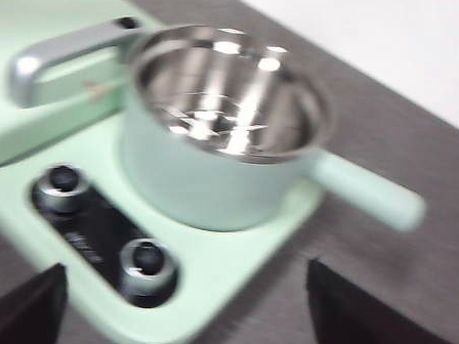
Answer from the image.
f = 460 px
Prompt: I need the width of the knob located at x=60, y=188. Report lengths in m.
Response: 0.033

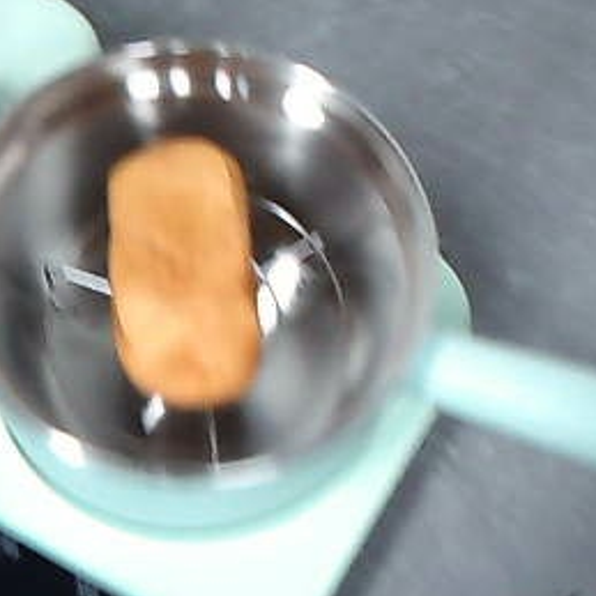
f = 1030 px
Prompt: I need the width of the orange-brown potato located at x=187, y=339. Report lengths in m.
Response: 0.045

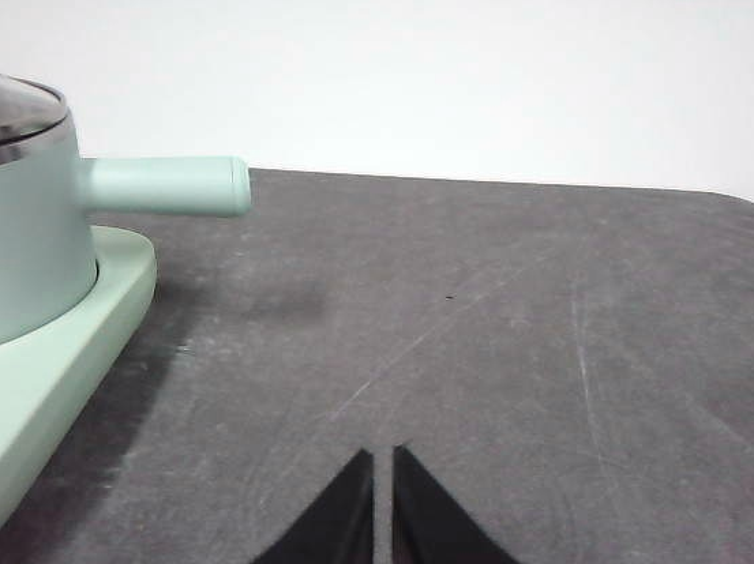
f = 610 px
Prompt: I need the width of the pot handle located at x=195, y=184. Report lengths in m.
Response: 0.027

